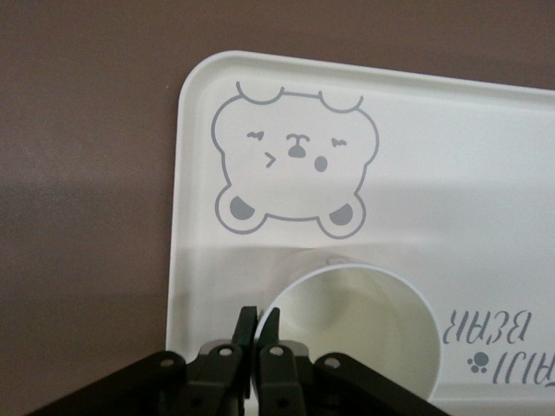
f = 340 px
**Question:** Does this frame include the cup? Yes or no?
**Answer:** Yes.

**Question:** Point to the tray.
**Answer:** (486, 173)

